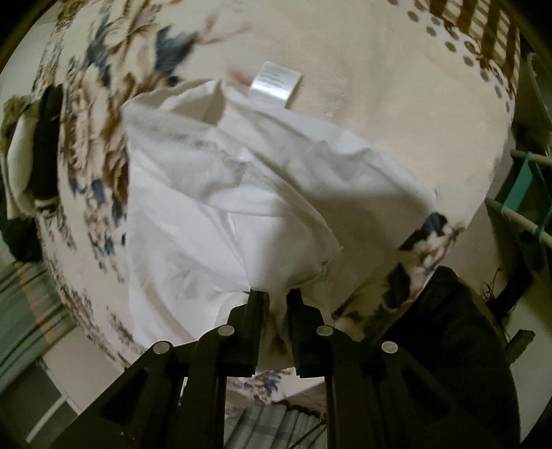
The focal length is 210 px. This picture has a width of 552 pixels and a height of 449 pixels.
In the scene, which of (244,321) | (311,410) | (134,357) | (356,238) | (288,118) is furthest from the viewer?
(311,410)

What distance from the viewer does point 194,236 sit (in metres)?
0.160

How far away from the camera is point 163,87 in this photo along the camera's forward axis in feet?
0.445

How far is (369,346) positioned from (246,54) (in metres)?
0.186

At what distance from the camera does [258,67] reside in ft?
0.378

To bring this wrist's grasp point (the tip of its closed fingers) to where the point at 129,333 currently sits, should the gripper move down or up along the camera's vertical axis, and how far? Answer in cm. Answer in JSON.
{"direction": "down", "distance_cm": 21.1}

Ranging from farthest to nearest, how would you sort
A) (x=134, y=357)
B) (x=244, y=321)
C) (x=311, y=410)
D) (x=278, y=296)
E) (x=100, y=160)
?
1. (x=311, y=410)
2. (x=134, y=357)
3. (x=100, y=160)
4. (x=278, y=296)
5. (x=244, y=321)

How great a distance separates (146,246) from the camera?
0.202 meters

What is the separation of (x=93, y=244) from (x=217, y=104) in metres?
0.361

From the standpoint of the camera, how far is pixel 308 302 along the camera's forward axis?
0.324ft

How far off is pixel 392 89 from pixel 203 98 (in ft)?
0.450

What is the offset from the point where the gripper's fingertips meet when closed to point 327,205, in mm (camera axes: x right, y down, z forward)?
(38, -58, 24)

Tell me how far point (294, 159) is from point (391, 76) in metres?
0.099

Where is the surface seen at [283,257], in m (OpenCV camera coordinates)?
(0.005, 0.012, 0.109)

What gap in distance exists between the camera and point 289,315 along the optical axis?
0.087 meters

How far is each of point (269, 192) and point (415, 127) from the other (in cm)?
11.7

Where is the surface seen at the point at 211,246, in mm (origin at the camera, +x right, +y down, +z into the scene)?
(-48, 9, 157)

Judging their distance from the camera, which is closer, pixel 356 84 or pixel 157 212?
pixel 356 84

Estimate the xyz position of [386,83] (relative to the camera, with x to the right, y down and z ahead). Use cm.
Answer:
(7.9, -10.6, 10.5)

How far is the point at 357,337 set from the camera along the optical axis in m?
0.216

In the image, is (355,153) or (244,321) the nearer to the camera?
(244,321)

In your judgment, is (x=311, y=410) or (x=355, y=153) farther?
(x=311, y=410)

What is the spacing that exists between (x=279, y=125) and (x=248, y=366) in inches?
5.35

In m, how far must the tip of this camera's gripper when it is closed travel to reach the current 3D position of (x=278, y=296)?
0.026

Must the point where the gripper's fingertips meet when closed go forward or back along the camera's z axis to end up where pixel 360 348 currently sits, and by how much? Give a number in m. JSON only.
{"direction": "back", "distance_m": 0.065}

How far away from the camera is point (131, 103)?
0.111 meters

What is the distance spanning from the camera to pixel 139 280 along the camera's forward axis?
0.230 meters
